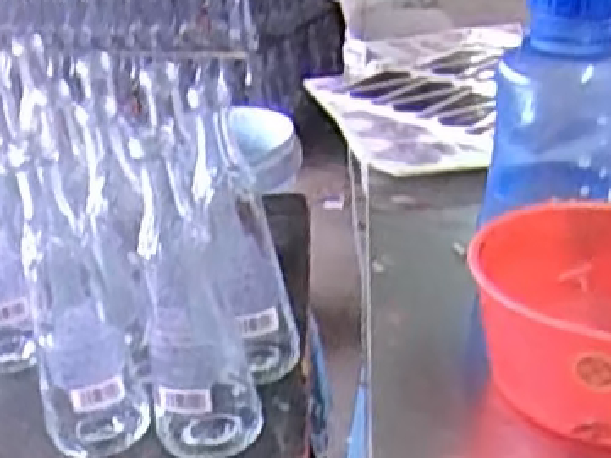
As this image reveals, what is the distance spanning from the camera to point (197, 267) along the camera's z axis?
0.64 metres

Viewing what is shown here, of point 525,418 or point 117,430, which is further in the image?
point 117,430

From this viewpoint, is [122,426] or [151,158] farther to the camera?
[122,426]

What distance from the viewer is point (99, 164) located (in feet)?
2.18

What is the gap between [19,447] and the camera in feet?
2.24

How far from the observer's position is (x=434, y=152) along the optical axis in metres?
0.94

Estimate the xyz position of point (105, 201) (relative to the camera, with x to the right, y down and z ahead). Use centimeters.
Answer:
(-13.3, -1.8, 66.5)

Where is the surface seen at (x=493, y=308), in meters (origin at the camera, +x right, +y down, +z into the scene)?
(0.103, 0.044, 0.566)

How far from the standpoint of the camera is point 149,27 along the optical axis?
2.34 metres

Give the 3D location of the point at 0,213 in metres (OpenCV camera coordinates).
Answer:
(-0.227, -0.012, 0.738)

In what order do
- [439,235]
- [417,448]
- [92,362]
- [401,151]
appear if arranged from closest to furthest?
[417,448]
[92,362]
[439,235]
[401,151]

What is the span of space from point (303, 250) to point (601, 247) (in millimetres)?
410

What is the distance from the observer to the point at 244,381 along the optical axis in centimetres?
68.3

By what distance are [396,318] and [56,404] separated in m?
0.23

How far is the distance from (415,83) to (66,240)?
0.67 meters

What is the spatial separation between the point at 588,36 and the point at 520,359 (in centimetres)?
25.5

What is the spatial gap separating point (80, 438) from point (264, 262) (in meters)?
0.17

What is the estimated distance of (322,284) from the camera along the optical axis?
2.39 meters

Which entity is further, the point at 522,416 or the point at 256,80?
the point at 256,80

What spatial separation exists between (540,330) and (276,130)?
1.37 m

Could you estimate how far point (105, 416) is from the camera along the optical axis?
2.176 feet

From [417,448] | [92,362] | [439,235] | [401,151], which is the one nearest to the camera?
[417,448]

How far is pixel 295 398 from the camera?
0.72m
